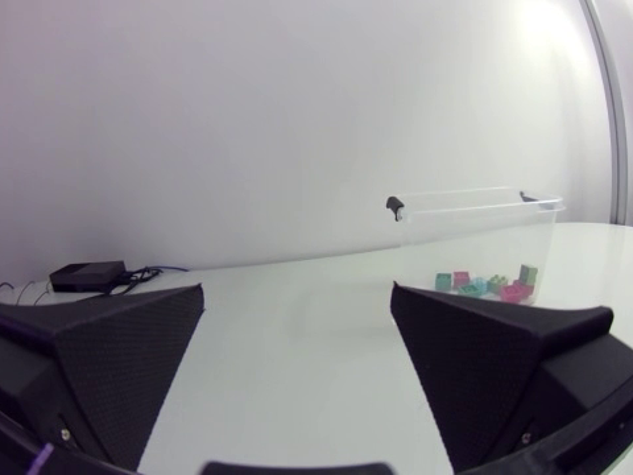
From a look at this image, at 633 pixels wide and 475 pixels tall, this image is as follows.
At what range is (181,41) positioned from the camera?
2.080 feet

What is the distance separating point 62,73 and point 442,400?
1163 millimetres

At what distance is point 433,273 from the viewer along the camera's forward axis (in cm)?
40.9

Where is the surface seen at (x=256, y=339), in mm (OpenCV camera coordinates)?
(-92, 162, 445)

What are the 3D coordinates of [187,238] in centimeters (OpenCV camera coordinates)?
(-35.8, 0.6, 78.2)

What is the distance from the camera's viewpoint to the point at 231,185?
755 mm

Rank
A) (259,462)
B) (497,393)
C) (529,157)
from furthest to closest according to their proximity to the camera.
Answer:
(529,157), (259,462), (497,393)

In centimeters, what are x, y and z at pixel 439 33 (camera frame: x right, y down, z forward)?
(38.5, -59.9, 69.0)

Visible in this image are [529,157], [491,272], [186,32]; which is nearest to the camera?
[491,272]

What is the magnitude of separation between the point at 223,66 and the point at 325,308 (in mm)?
648

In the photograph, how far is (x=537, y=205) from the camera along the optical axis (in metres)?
0.347

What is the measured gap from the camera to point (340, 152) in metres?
0.758

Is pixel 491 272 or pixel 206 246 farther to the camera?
pixel 206 246

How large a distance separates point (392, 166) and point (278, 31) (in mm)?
485

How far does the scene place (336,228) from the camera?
81.0cm

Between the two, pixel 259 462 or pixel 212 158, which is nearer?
pixel 259 462

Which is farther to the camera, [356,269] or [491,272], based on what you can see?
[356,269]

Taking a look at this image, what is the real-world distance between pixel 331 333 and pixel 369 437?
0.691 ft

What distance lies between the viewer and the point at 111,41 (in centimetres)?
60.0

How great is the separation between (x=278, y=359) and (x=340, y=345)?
3.59 inches

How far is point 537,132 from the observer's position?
0.791 metres

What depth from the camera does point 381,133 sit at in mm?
755

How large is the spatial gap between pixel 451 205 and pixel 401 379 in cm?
34.9
